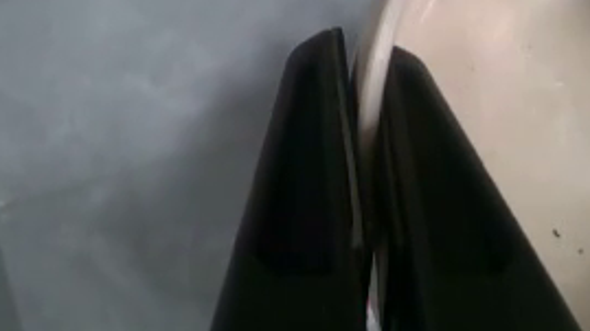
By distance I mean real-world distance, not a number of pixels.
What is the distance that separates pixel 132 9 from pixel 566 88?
0.547 meters

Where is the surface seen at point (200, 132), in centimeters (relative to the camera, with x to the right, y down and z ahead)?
(-8.9, -3.2, 67.2)

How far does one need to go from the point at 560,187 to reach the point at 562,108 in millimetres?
18

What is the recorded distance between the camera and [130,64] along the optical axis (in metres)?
0.656

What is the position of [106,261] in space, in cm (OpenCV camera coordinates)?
(-18.1, 9.1, 69.6)

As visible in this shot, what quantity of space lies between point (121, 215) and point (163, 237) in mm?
45

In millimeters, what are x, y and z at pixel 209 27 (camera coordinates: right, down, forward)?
(-80, -129, 653)

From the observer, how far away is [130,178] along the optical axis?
0.678 meters

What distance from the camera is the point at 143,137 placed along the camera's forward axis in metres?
0.670

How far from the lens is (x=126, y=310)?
709 millimetres

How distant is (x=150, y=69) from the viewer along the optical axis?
65.8 centimetres

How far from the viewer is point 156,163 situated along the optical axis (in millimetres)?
676

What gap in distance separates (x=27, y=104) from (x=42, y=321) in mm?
213

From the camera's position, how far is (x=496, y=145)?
158mm

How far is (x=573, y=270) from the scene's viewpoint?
0.528ft

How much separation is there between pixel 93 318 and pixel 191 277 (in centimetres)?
10.5

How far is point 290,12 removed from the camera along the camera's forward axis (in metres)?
0.653
